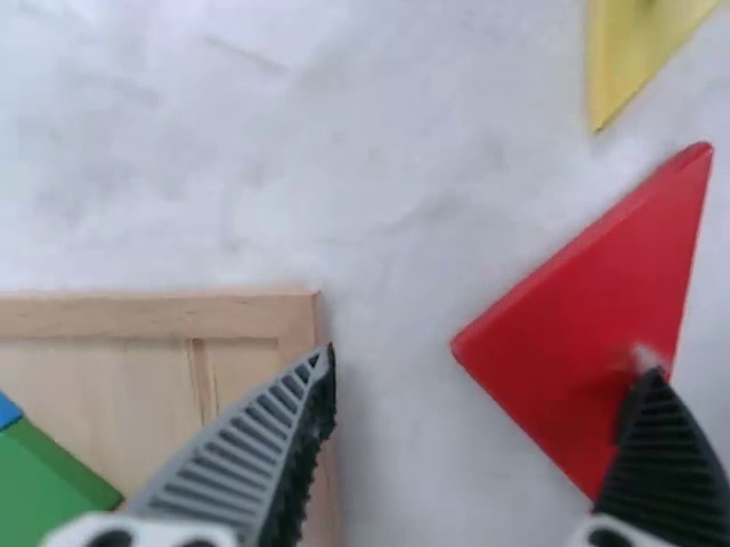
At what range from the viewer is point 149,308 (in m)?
0.13

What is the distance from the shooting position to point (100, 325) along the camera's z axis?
0.434 feet

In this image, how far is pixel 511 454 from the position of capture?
0.13m

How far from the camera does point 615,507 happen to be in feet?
0.27

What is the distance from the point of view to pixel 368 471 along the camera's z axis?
13.7cm

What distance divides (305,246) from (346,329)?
0.076 feet

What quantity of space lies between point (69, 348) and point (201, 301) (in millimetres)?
43

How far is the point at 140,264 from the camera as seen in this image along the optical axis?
13.1cm

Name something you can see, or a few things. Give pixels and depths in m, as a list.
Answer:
- red triangle [582, 352]: 0.117 m

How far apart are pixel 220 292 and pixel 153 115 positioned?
0.04m

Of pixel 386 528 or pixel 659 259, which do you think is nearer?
pixel 659 259

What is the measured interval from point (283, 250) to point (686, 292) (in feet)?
0.30

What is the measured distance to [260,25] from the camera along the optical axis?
115 mm

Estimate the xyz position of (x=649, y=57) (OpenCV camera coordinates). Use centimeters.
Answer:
(5.7, -4.4, 10.4)

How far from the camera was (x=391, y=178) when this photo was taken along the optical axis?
119mm

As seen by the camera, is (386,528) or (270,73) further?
(386,528)

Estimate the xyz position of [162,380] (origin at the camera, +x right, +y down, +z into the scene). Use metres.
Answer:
(-0.053, 0.028, 0.137)

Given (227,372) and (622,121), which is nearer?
(622,121)
